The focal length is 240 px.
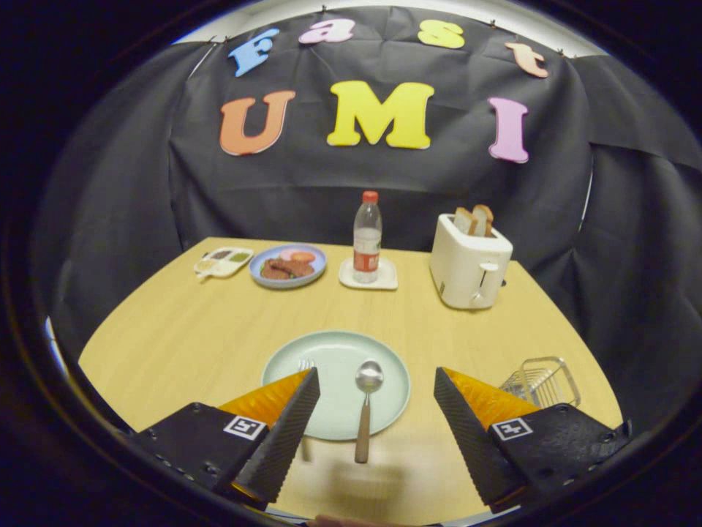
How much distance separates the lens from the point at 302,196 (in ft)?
2.625

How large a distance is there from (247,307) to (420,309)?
0.355 m

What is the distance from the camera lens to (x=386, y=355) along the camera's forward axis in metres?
0.314

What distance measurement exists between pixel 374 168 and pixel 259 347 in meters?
0.675

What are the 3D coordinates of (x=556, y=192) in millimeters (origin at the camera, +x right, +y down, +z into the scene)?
(758, -326, 593)

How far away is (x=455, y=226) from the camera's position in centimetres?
44.5

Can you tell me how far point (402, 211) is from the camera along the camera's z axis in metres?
0.770

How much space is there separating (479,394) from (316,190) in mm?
807

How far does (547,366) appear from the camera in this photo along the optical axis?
25.2 centimetres

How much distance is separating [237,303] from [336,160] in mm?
589

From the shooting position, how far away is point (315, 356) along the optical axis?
13.05 inches

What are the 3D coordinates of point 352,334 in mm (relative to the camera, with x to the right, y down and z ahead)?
(0, 124, 350)

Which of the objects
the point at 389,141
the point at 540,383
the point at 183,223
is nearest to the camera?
the point at 540,383

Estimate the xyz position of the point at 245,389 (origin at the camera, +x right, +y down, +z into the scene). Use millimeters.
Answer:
(-161, 203, 267)

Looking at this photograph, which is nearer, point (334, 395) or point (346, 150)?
point (334, 395)

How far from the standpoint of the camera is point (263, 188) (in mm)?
803

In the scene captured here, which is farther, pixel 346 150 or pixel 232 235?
pixel 232 235

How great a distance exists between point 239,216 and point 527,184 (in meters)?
1.112

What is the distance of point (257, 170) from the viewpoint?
770 millimetres

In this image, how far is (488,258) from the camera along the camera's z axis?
371mm

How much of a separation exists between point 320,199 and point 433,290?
0.526 meters

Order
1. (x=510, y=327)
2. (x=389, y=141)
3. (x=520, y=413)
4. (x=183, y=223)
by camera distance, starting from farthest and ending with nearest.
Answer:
1. (x=183, y=223)
2. (x=389, y=141)
3. (x=510, y=327)
4. (x=520, y=413)

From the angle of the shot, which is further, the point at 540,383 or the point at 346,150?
the point at 346,150
